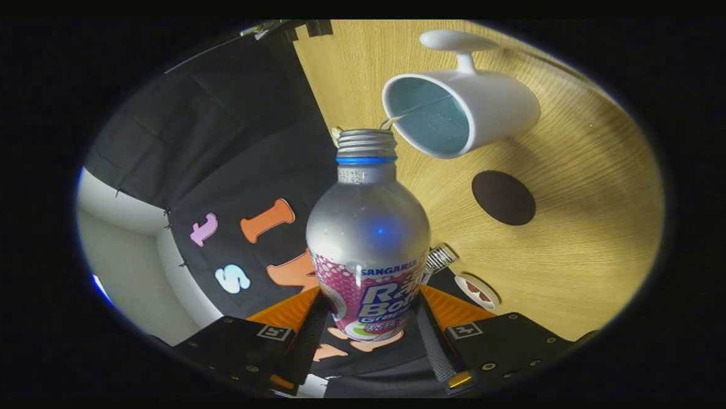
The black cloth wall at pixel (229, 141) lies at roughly 68.2 centimeters from the camera.
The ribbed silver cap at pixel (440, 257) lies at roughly 44.3 centimeters from the camera.
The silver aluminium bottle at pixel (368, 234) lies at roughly 8.4 centimeters from the camera.
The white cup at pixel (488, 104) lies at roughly 8.1 centimeters from the camera.
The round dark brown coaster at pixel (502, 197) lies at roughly 18.4 centimeters from the camera.
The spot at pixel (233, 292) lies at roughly 67.8 centimeters from the camera.
